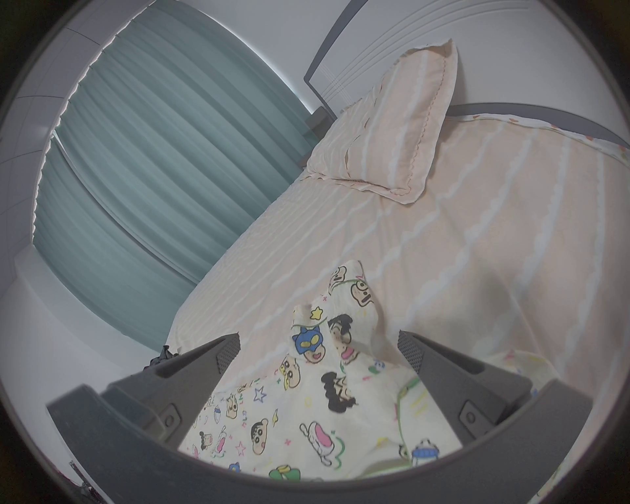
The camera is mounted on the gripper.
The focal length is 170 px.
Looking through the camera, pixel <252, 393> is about 0.198 metres away.
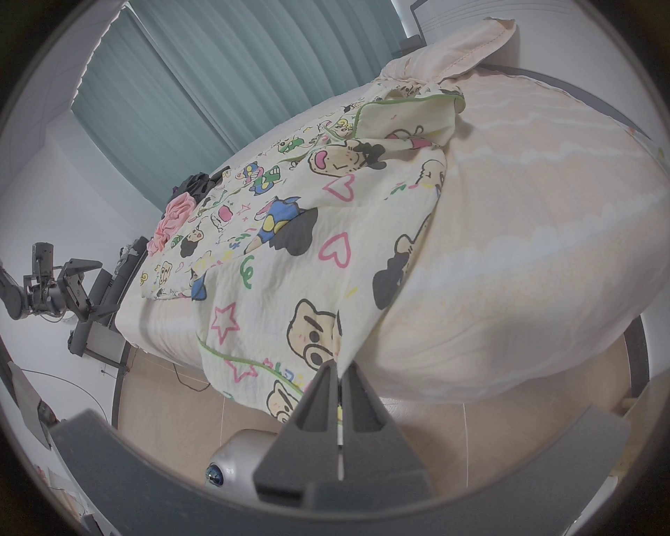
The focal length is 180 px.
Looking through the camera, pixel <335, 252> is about 0.101 metres away.
